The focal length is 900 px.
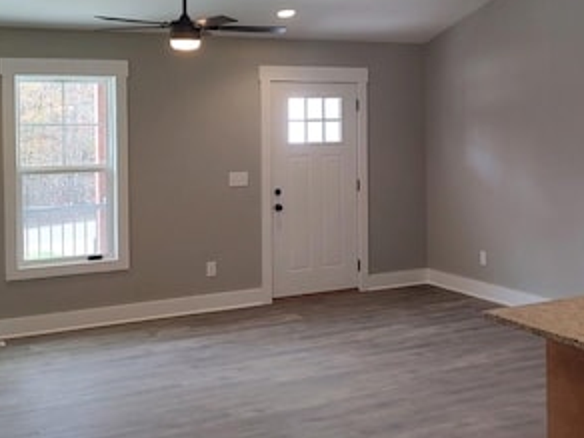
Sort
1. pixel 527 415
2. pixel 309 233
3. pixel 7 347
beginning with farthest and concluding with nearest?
pixel 309 233
pixel 7 347
pixel 527 415

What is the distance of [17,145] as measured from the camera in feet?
23.8

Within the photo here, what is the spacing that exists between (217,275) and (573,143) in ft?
10.7

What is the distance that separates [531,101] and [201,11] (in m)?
2.74

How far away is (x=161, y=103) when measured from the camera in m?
7.69

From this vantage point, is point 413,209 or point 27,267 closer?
point 27,267

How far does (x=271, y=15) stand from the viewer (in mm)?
7298

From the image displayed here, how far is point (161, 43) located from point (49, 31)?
89 cm

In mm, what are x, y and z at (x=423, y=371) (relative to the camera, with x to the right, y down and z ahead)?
(854, 977, 5912)

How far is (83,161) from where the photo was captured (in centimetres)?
757

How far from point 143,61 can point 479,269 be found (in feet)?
11.3

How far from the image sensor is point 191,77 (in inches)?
306

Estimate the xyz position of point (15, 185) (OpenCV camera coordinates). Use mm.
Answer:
(-2121, -281, 7287)

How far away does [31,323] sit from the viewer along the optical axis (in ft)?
24.5

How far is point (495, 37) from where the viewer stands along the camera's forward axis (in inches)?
297

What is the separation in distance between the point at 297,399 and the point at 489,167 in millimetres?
3247

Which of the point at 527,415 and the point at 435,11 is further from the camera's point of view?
the point at 435,11

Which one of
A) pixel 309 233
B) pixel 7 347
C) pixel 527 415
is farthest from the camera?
pixel 309 233

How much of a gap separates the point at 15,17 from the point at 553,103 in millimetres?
4163

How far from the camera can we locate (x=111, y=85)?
754 centimetres

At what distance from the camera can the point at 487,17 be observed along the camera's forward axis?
25.0 ft

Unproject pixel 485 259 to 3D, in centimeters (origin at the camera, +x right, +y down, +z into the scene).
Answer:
(172, 36, 800)

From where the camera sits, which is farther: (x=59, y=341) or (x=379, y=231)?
(x=379, y=231)
